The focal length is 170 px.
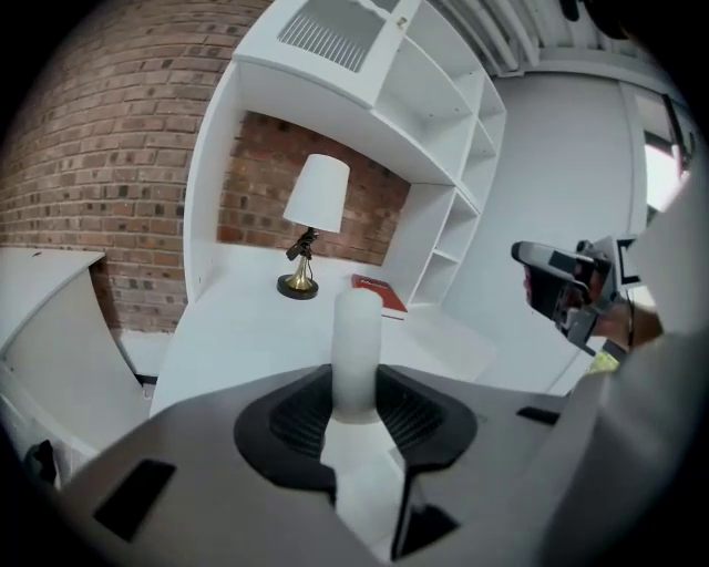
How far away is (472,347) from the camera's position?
1.777ft

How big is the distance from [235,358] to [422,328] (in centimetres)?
54.8

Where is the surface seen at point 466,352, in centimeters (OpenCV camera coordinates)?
(39.4, 24.2, 49.6)

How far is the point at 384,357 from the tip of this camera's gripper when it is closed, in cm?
29.6

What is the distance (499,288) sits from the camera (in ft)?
2.357

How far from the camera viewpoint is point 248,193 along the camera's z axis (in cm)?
48.9

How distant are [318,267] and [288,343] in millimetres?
396

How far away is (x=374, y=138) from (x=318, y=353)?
1.932 feet

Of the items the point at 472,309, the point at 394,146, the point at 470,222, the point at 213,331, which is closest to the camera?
the point at 213,331

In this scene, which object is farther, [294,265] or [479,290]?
[479,290]

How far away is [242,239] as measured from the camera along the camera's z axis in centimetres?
54.9

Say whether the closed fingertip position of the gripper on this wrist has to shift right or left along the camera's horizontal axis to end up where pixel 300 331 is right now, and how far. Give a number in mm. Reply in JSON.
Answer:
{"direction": "left", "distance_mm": 128}

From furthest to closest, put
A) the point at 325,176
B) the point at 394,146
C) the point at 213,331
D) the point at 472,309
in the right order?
the point at 472,309, the point at 394,146, the point at 325,176, the point at 213,331

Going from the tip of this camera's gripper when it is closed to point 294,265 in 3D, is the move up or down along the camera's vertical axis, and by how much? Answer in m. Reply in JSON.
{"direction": "up", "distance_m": 0.123}

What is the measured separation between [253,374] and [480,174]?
1149 millimetres

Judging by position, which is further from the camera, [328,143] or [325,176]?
[328,143]

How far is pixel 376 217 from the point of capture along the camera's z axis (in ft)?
2.534

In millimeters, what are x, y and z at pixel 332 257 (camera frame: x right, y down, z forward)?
(-97, -121, 766)

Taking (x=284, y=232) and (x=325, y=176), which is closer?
(x=325, y=176)

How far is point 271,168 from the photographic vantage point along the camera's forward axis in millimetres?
485

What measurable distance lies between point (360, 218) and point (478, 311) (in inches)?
31.37

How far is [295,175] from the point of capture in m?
0.532

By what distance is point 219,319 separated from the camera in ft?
0.974

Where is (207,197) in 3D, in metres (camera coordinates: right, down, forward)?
(-0.342, -0.201, 0.292)

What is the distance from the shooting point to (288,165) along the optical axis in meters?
0.504

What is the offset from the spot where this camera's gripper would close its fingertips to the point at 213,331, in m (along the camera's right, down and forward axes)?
(-0.282, 0.041, 0.154)

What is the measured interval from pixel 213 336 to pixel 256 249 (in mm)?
356
